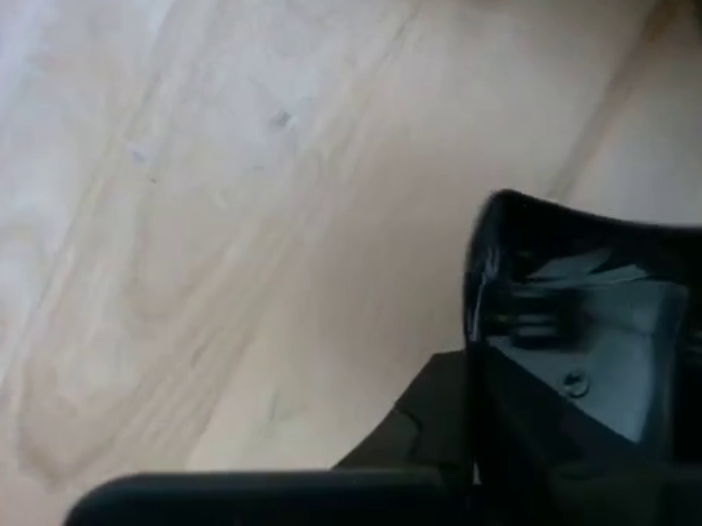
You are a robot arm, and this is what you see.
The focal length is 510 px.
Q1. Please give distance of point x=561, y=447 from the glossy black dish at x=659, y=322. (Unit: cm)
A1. Approximately 7 cm.

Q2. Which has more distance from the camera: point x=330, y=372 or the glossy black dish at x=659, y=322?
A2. Point x=330, y=372.

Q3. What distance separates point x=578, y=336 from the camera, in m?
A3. Approximately 0.11 m.

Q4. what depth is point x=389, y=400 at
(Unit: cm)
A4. Approximately 13 cm.

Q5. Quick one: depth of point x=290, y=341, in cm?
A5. Approximately 13 cm.

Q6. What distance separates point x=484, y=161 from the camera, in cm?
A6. Approximately 12 cm.

